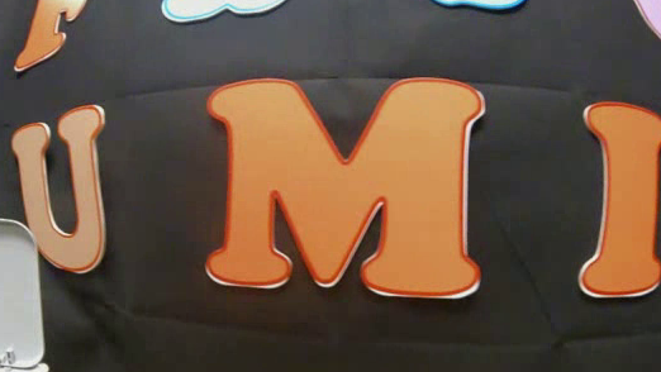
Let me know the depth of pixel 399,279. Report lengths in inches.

roughly 19.5 in

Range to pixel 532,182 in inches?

roughly 18.9 in

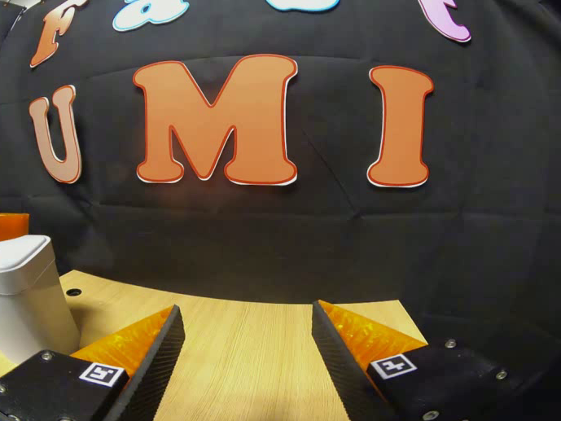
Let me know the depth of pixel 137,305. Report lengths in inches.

roughly 22.9 in

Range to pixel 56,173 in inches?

roughly 21.2 in

